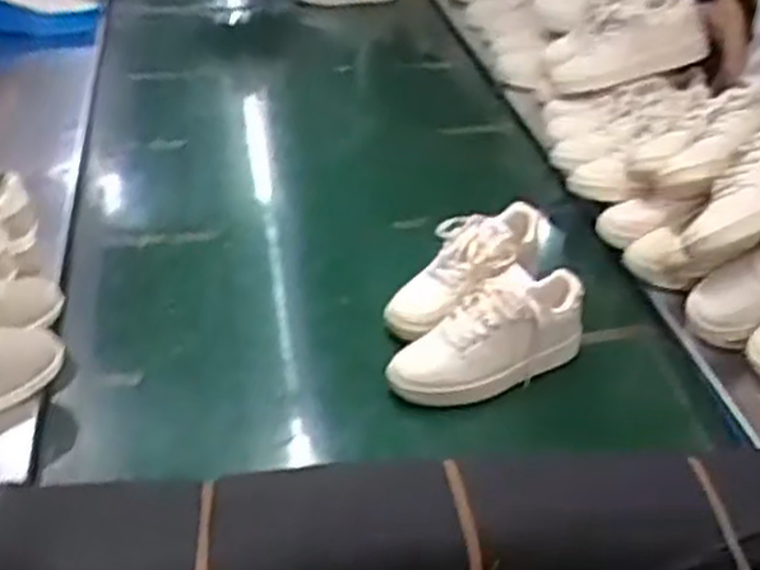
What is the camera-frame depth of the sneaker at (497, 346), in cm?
108.6
